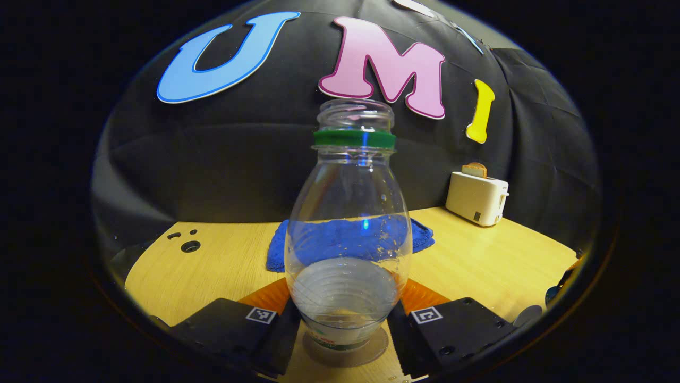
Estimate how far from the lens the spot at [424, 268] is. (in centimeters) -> 27 cm
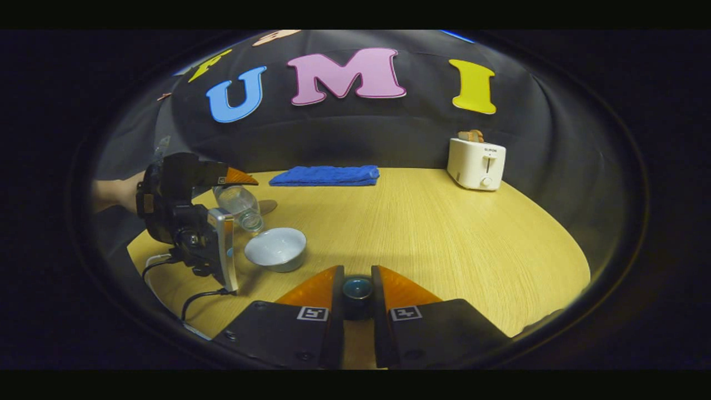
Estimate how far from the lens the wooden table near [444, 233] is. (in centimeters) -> 29 cm
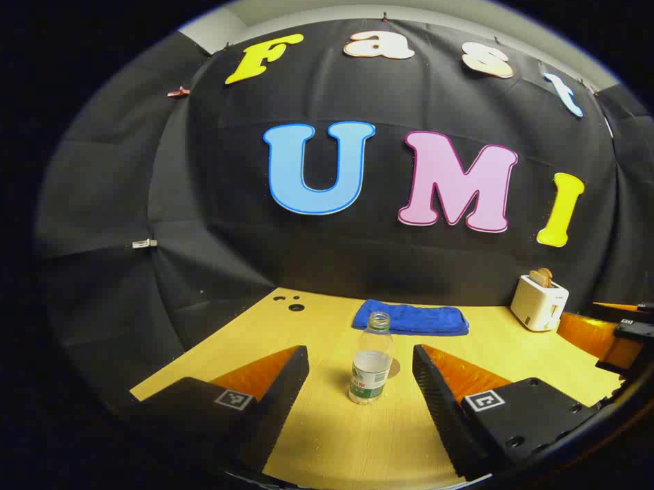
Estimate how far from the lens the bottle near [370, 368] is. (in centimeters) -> 27 cm
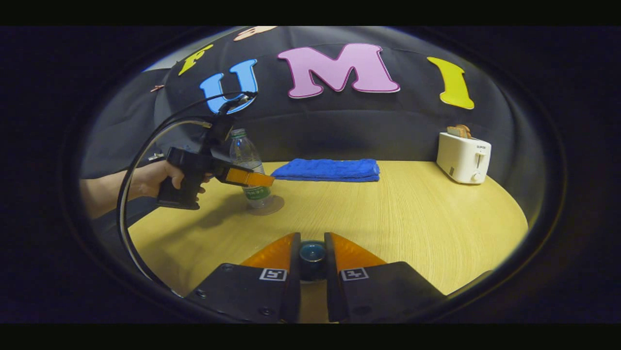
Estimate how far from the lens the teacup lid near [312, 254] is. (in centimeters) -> 11 cm
